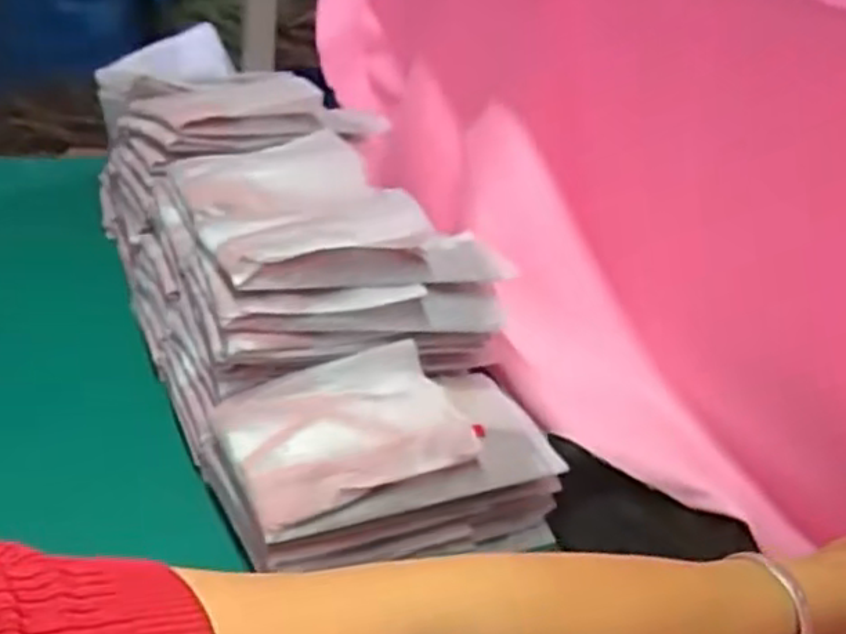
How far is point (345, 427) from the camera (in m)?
0.553
